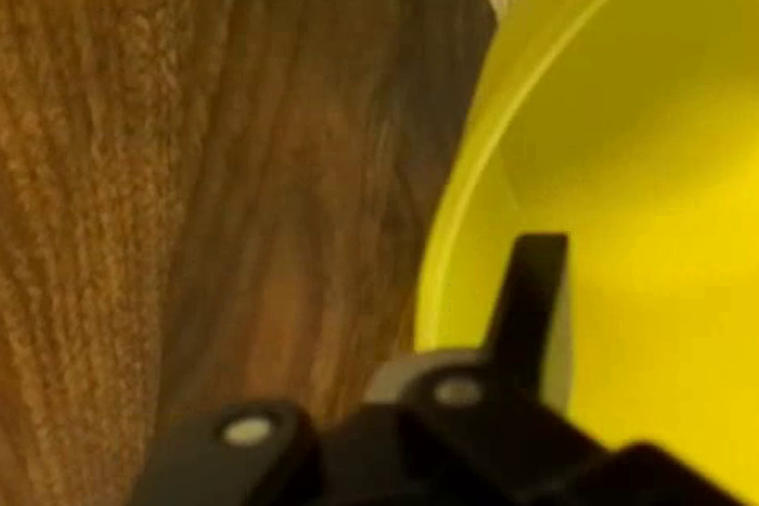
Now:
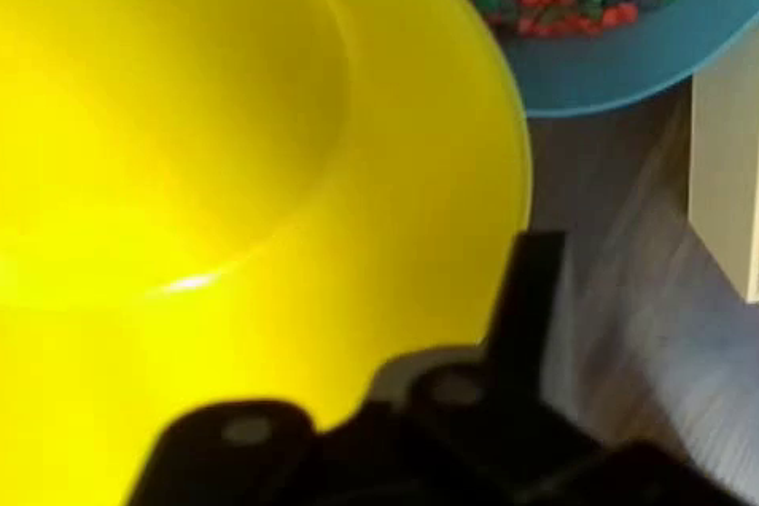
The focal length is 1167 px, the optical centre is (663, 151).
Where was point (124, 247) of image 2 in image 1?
[729, 222]
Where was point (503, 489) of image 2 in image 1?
on the gripper
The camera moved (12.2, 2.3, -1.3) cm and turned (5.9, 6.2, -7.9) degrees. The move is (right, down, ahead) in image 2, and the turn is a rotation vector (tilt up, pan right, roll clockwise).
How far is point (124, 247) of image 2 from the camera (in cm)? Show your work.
Match in image 1: (729, 222)
Lens distortion: small
With the camera's turn undone = (729, 222) rotated by (-5.9, -6.2, 7.9) degrees = (584, 343)
Shift in x = 584 - 124 = 460 px
Pixels from centre = 584 - 663 = -79 px
Depth = (focal length · move right - pixels from centre · move ahead) / shift = (1167 · 12.2 - (-79) · (-1.3)) / 460 = (14237.4 - 102.7) / 460 = 14134.7 / 460 = 30.7 cm
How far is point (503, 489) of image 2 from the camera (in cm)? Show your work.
Match in image 1: it moves with the camera, so can't triangulate
Depth ≈ 9.8 cm
